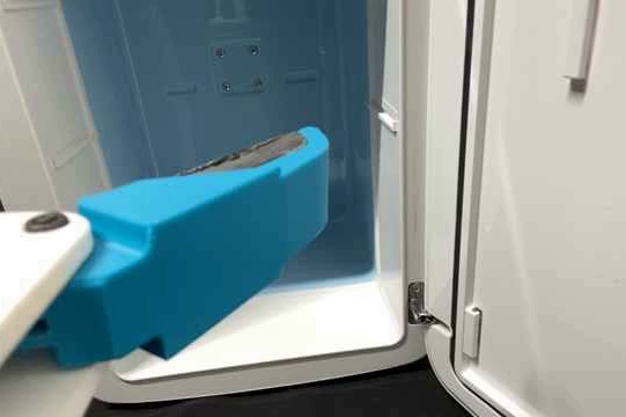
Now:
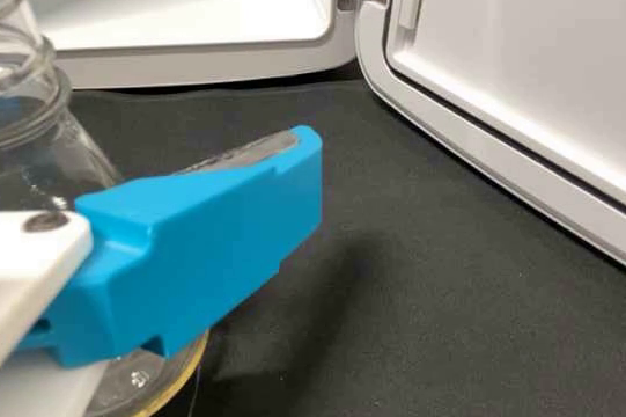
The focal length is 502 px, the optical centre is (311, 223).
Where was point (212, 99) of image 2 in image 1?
[308, 397]
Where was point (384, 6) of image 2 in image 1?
[448, 334]
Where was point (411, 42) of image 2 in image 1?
[474, 364]
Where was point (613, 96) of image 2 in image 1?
out of view
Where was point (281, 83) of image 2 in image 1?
[365, 376]
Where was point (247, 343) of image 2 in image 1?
out of view
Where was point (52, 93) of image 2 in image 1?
out of view
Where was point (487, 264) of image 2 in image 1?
out of view
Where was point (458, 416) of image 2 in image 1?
out of view
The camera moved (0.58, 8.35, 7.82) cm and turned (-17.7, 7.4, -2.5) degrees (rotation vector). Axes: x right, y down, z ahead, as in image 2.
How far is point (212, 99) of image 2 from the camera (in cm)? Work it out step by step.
In image 1: (308, 397)
Lens distortion: small
With the camera's turn undone = (308, 397) rotated by (17.7, -7.4, 2.5) degrees = (240, 234)
Shift in y = 234 − 99 = 135 px
Pixels from centre = 234 − 223 = 11 px
Depth = (focal length × move down − pixels from centre × move ahead) ÷ shift = (502 × 8.35 − 11 × 7.82) ÷ 135 = (4191.7 − 86.02) ÷ 135 = 4105.68 ÷ 135 = 30.4 cm
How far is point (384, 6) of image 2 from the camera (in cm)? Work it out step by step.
In image 1: (448, 334)
Lens distortion: small
With the camera's turn undone = (448, 334) rotated by (17.7, -7.4, 2.5) degrees = (376, 180)
Shift in y = 180 − 6 = 174 px
Pixels from centre = 180 − 223 = -43 px
Depth = (focal length × move down − pixels from centre × move ahead) ÷ shift = (502 × 8.35 − (-43) × 7.82) ÷ 174 = (4191.7 − (-336.26)) ÷ 174 = 4527.96 ÷ 174 = 26.0 cm
